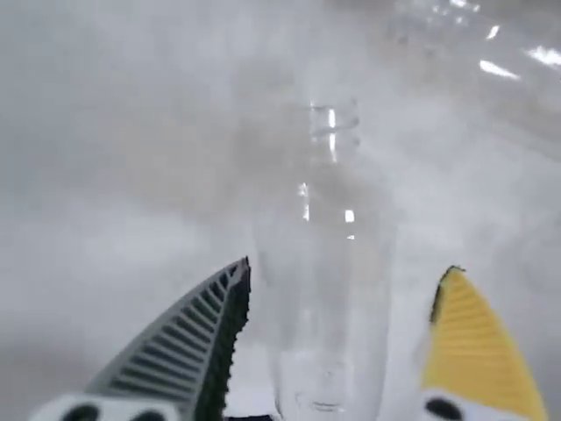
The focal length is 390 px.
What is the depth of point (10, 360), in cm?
17.1
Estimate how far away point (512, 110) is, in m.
0.134
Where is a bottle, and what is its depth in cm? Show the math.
Pixel: (324, 236)
Edge pixels: (260, 267), (388, 257)
Apparent span = sqrt((388 - 260)^2 + (267 - 257)^2) = 128 px
Physical span ≈ 5.0 cm
Depth = focal length * physical span / apparent span = 390 * 5.0 / 128 = 15.2 cm
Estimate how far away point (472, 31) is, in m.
0.123
